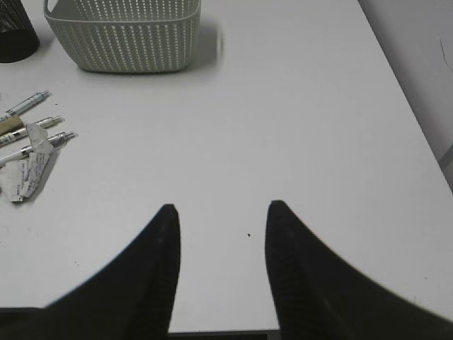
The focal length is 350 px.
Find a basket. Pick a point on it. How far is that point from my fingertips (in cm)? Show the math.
Where the fingertips would meet: pixel (225, 229), depth ≈ 12.1 cm
Basket: pixel (119, 35), depth ≈ 45.2 cm
Forward = object depth - fingertip depth = 45.2 - 12.1 = 33.1 cm
Right of the fingertips ≈ -13.9 cm
Down from the fingertips ≈ -18.2 cm
Distance = sqrt(forward^2 + right^2 + down^2) = sqrt(33.1^2 + (-13.9)^2 + (-18.2)^2) = 40.2 cm
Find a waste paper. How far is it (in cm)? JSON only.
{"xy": [25, 174], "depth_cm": 39.6}
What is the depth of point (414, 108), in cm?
49.9
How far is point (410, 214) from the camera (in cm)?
37.5
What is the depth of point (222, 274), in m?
0.34
